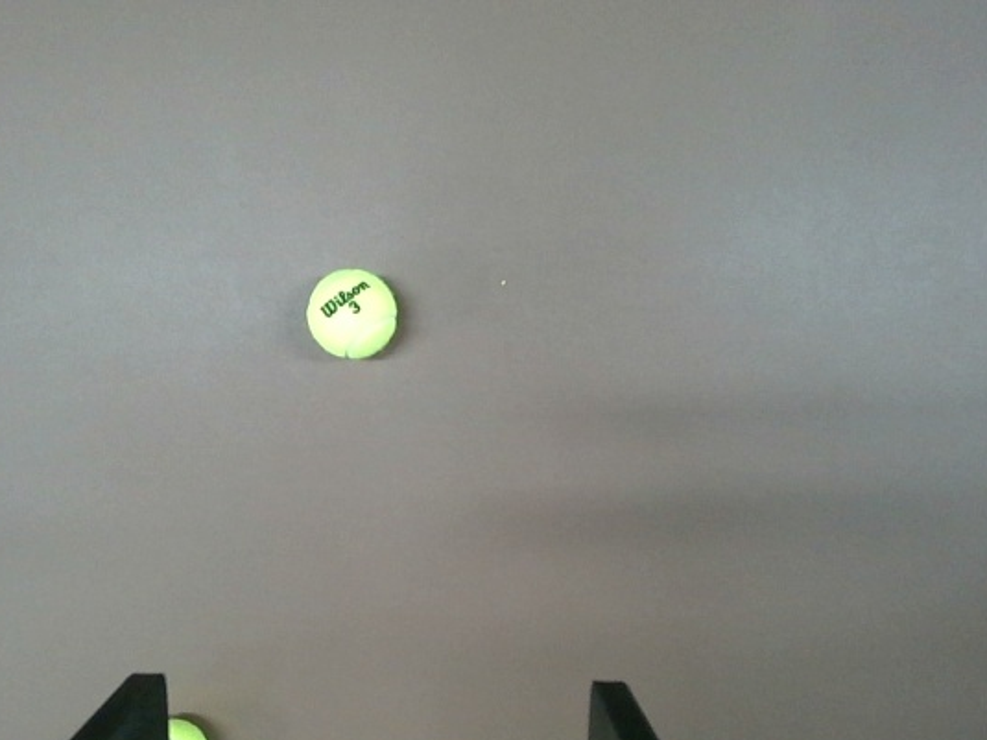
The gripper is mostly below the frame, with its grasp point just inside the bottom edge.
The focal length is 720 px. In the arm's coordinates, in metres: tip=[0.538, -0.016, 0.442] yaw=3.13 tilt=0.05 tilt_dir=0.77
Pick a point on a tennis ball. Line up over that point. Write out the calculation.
Tennis ball: at (351, 305)
Going straight down, the gripper lands at: (432, 459)
Error right in the picture: about -0.055 m
Error up in the picture: about 0.123 m
Picture right, in the arm's axes = (cos(yaw), sin(yaw)) = (cos(3.13), sin(3.13)) = (-1.000, 0.012)
Picture up, in the arm's axes = (-sin(yaw), cos(yaw)) = (-0.012, -1.000)
Move = error right * picture right + error up * picture up = -0.055 * (-1.000, 0.012) + 0.123 * (-0.012, -1.000) = (0.054, -0.124) m
New position = tip + move = (0.538, -0.016) + (0.054, -0.124) = (0.592, -0.140) m
Length of the move = sqrt(0.054^2 + (-0.124)^2) = 0.135 m
Lined up already (within 0.02 m)? 0.135 >= 0.02, so no
